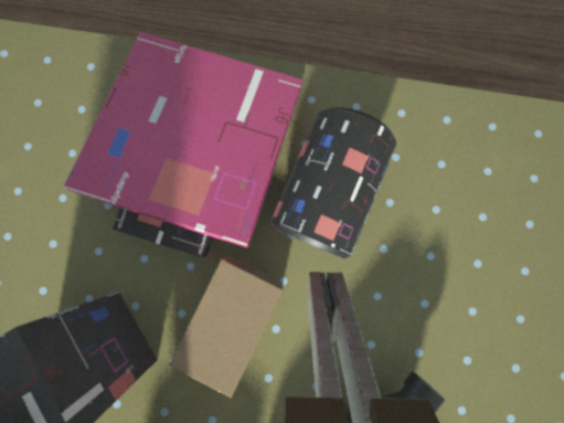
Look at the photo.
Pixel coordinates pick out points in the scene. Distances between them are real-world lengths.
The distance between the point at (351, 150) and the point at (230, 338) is 7.1 inches.
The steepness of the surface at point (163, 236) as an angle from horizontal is 0°.
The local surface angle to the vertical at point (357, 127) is 85°.
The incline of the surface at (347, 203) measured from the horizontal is 20°.
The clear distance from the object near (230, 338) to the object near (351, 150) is 1.7 inches.
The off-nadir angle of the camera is 5°.
